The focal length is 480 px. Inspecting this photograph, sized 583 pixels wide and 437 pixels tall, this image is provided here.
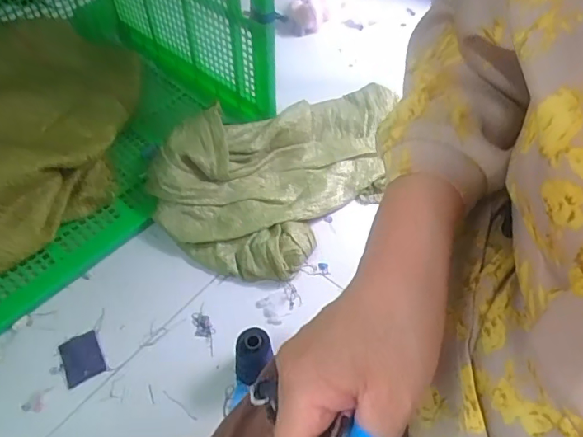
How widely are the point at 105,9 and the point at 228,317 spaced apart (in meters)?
0.846

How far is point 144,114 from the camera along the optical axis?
111.2 cm

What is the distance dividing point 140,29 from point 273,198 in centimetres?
60.0

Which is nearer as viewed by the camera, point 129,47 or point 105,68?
point 105,68

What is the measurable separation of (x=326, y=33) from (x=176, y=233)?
0.785 metres

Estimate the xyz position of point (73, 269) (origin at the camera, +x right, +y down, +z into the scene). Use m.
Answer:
(-0.412, 0.096, 0.927)

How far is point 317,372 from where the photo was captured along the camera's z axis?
0.215 m

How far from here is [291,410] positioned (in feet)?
0.718

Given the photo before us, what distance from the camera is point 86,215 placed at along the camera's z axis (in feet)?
3.108

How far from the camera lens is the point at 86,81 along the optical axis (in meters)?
1.085

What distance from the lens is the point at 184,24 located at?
3.614 ft

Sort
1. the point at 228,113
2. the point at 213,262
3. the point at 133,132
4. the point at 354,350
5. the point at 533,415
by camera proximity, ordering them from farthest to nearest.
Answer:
the point at 228,113 → the point at 133,132 → the point at 213,262 → the point at 533,415 → the point at 354,350

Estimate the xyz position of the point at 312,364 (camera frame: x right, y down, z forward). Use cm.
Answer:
(0.9, 6.6, 21.8)

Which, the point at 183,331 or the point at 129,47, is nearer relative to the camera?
the point at 183,331

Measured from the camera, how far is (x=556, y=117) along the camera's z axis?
18.0cm

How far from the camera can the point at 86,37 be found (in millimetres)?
1231

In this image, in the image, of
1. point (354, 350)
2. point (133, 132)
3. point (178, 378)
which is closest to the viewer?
point (354, 350)

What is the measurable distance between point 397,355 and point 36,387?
0.754 metres

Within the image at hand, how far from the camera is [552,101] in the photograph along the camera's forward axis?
0.182 meters

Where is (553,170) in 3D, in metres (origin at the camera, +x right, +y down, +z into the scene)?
(0.101, -0.018, 0.184)

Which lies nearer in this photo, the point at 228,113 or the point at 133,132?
the point at 133,132

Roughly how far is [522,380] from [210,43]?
1004 millimetres

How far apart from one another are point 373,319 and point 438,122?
0.422 feet
